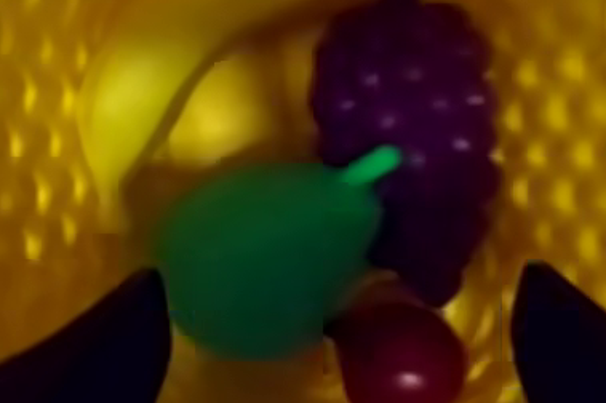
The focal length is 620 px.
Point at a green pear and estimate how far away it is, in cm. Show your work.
Pixel: (266, 256)
Edges: (271, 165), (297, 349)
Apparent size = sqrt((297 - 271)^2 + (349 - 165)^2) = 186 px
Physical size ≈ 5.7 cm
Distance = focal length * physical size / apparent size = 620 * 5.7 / 186 = 19.0 cm
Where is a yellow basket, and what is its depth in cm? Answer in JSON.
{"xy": [3, 90], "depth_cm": 14.3}
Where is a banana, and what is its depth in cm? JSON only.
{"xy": [155, 90], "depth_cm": 19.0}
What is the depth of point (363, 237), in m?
0.18
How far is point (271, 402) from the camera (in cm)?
21.1
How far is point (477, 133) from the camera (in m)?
0.20
